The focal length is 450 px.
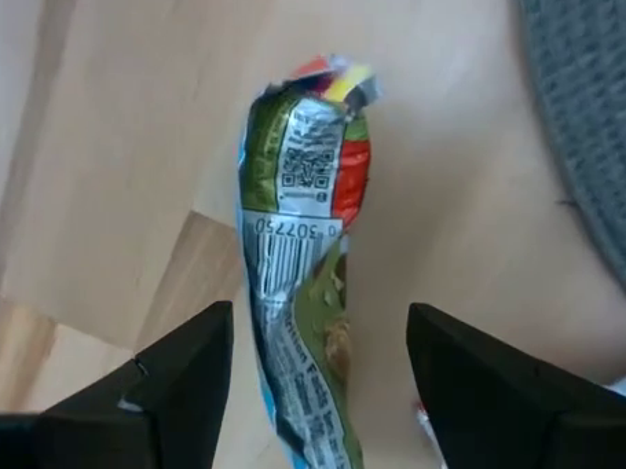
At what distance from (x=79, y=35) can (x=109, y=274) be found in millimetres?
68

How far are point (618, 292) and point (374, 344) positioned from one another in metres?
0.074

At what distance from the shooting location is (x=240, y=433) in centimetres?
15.0

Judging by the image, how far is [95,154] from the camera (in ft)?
0.403

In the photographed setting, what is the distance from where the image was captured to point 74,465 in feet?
0.125

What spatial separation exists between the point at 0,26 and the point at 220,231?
3.15 inches

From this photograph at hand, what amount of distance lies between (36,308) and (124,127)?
0.066 m

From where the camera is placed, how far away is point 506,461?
6.9cm

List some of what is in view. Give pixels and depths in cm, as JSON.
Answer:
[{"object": "bar", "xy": [306, 279], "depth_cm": 10.5}]

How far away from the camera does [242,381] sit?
5.68 inches

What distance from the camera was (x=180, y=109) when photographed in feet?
0.395

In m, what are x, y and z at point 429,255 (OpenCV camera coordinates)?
(0.034, 0.006, 0.134)

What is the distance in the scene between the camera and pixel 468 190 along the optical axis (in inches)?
5.08

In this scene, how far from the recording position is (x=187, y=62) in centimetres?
11.7

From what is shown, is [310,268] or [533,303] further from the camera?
[533,303]

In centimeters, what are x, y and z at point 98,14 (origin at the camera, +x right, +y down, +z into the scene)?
(-5.6, -5.8, 11.3)
